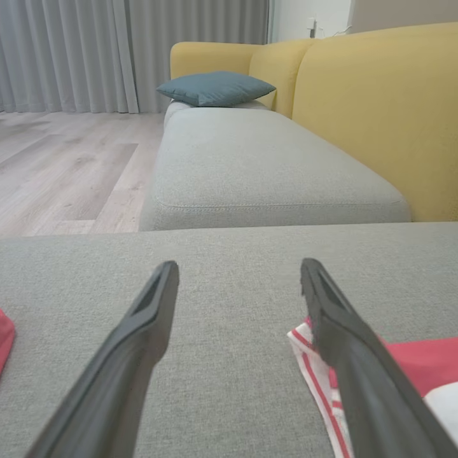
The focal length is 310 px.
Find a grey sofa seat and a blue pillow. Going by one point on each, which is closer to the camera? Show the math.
Grey sofa seat: at (437, 278), depth: about 31.6 cm
Blue pillow: at (219, 88), depth: about 155.2 cm
Compare the depths: 31.6 < 155.2
Closer to the camera: grey sofa seat
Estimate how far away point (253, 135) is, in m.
0.94
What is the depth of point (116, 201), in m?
1.38
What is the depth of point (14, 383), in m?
0.21
